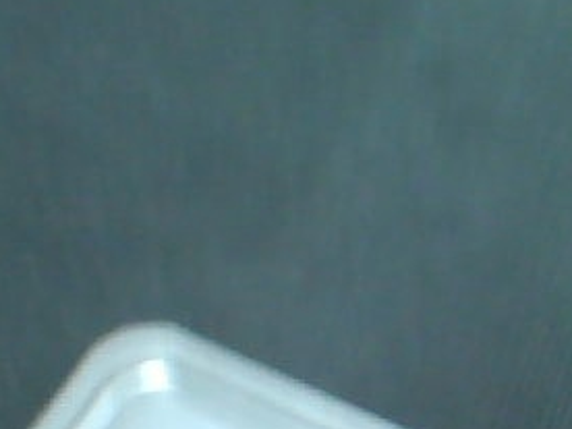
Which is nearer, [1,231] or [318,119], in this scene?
[1,231]

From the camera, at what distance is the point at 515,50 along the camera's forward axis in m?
0.321

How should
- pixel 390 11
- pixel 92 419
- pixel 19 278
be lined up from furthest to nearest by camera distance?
pixel 390 11 → pixel 19 278 → pixel 92 419

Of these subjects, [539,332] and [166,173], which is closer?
[539,332]

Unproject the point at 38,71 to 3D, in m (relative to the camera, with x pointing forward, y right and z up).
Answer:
(0.324, -0.079, 0.045)

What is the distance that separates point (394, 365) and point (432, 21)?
131 millimetres

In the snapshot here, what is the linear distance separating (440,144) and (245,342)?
0.086m

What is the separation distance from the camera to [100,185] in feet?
0.954

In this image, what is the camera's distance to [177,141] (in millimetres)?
301

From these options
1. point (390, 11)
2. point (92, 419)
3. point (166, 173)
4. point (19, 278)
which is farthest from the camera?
point (390, 11)

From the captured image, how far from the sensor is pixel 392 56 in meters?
0.322

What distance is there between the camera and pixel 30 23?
341mm

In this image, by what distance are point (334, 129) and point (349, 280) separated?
0.055 meters

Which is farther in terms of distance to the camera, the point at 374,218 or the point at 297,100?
the point at 297,100

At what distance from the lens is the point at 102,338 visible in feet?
0.851

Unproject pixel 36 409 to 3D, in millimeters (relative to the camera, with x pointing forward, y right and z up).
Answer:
(248, -61, -48)

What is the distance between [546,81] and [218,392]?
143 mm

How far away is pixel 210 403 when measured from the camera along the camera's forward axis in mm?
246

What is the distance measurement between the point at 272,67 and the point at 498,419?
5.35 inches

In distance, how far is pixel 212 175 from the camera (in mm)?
292

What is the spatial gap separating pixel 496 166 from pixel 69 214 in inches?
4.78

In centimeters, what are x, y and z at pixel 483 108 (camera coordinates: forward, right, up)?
(30.5, 5.9, 3.2)

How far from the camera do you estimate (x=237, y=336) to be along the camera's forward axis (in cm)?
25.9
